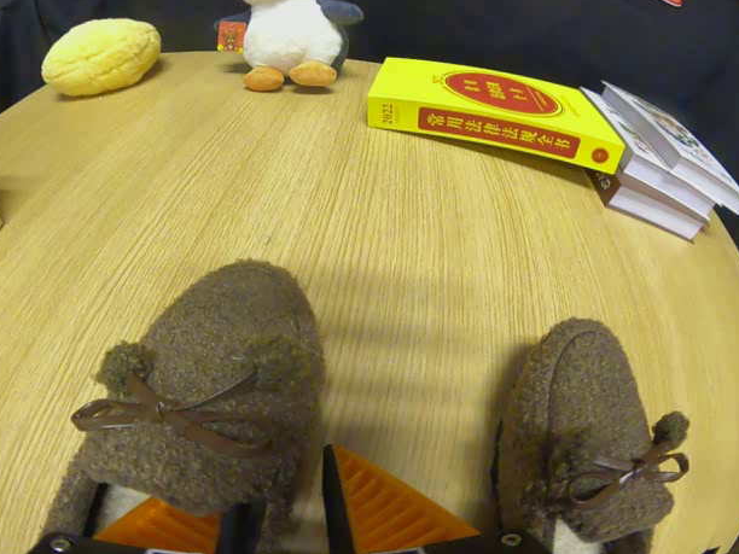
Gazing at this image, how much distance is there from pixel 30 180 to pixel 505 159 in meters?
0.482

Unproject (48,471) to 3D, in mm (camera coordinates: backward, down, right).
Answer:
(-127, 115, -155)

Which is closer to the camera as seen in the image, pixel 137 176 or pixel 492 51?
pixel 137 176

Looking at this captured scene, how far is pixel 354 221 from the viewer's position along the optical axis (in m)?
0.279

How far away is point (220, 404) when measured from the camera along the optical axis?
11.3 centimetres

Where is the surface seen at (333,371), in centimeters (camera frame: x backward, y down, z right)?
(-19.8, 5.6, -1.7)

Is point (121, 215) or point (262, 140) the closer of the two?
point (121, 215)

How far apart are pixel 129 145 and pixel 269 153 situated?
0.149 metres

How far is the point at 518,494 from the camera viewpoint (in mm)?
132

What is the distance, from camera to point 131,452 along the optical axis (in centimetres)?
9.1

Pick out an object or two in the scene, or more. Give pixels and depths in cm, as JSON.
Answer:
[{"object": "yellow book", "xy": [489, 114], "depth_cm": 34.4}, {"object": "plush penguin", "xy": [290, 21], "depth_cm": 36.5}, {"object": "yellow bun-shaped toy", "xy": [100, 57], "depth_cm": 34.3}, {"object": "wooden tabletop", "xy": [417, 252], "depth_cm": 26.6}]

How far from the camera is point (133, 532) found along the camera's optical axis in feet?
0.219

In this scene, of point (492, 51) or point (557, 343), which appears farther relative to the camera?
point (492, 51)

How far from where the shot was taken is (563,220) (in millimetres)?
326

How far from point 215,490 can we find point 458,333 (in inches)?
6.62

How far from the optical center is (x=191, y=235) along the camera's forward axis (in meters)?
0.248

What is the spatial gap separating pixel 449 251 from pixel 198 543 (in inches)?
9.56

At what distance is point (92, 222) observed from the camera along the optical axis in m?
0.245
